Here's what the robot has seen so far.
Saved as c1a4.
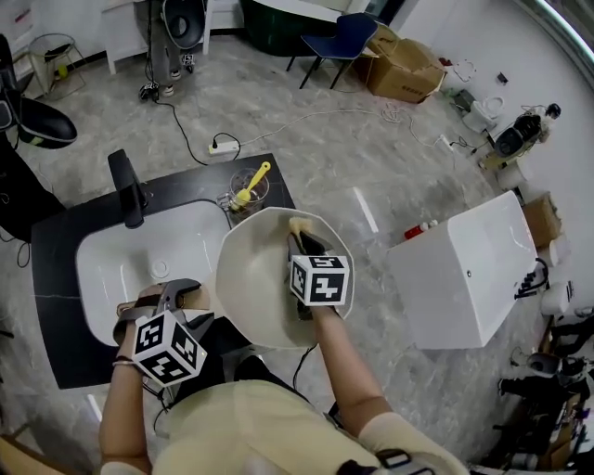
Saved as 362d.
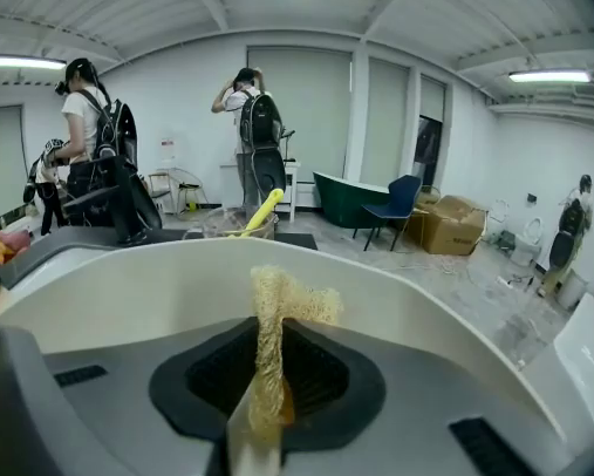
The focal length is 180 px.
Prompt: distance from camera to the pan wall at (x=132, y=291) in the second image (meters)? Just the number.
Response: 0.11

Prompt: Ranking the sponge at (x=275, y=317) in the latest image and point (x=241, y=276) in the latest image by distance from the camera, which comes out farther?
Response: point (x=241, y=276) in the latest image

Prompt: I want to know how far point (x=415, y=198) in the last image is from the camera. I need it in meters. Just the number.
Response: 1.67

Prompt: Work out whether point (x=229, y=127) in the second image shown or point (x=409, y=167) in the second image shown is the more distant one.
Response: point (x=409, y=167) in the second image shown

